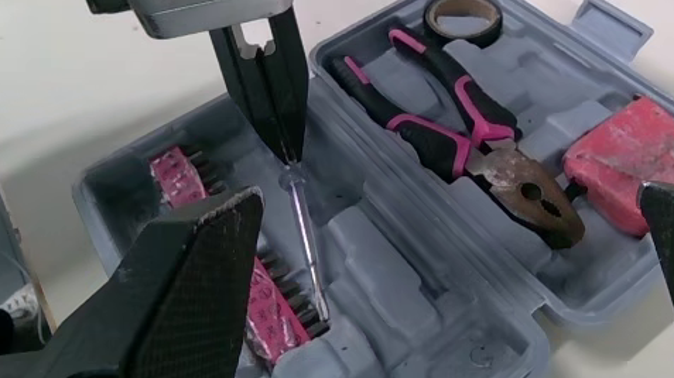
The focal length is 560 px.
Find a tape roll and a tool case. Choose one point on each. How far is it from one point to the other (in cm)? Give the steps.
Tape roll: at (483, 13), depth: about 31.8 cm
Tool case: at (434, 347), depth: about 20.5 cm
Difference across the image: about 16.0 cm
Depth difference = 31.8 - 20.5 = 11.3 cm
Total distance = sqrt(difference across the image^2 + depth difference^2) = sqrt(16.0^2 + 11.3^2) = 19.6 cm
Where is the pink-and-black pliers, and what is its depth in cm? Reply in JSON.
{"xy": [488, 157], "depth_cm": 24.9}
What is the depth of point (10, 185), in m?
0.288
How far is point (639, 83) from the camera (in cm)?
26.5
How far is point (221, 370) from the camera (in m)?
0.080
